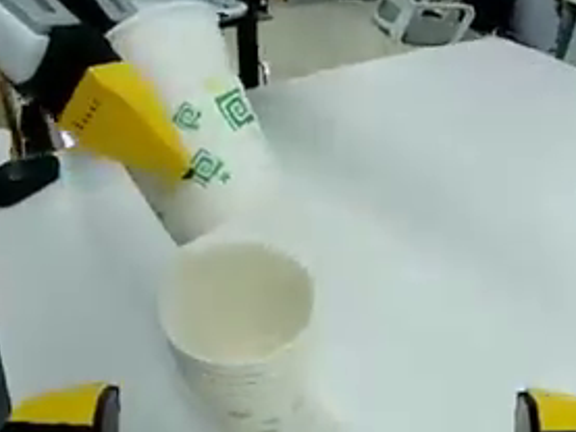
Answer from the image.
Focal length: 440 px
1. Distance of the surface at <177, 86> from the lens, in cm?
15.1 cm
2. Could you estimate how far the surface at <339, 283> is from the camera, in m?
0.358 m
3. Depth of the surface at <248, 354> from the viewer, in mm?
189 mm
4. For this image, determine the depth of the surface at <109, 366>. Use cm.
29.2 cm
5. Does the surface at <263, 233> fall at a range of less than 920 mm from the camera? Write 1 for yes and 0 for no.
1
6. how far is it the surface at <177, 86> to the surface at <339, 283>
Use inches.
9.6 in
